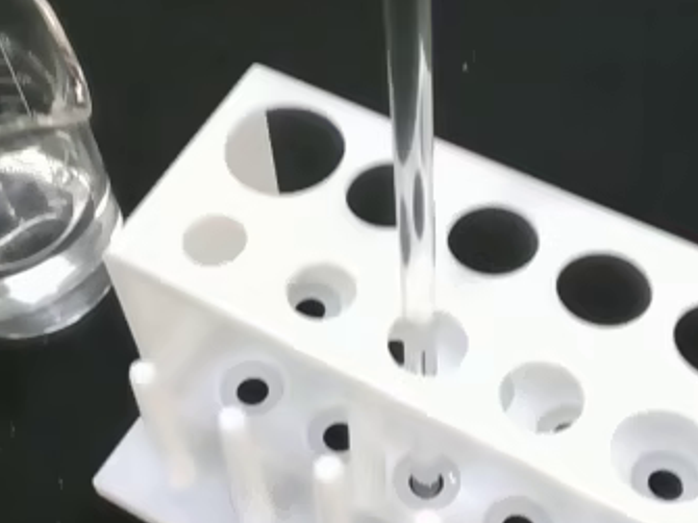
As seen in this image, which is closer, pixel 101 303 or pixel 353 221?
pixel 353 221

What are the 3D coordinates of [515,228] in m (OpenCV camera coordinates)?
(0.041, -0.008, 0.317)

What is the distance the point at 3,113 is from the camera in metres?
0.396

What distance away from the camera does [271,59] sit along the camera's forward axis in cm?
45.5

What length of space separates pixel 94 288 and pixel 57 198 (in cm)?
4.4

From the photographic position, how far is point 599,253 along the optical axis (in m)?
0.303

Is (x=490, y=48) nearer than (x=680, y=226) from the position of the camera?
No

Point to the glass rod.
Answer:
[403, 63]

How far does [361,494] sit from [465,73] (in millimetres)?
167

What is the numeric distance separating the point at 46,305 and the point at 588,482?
7.42 inches

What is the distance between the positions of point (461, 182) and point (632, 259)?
0.045m

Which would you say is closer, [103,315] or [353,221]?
[353,221]

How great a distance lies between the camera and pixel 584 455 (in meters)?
0.274

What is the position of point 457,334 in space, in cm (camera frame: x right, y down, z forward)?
(2.5, 1.7, 29.5)

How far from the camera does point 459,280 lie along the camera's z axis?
0.982 ft

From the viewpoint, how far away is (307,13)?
466mm

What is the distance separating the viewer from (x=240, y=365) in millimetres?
384

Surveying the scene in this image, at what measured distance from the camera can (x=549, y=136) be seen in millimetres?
431
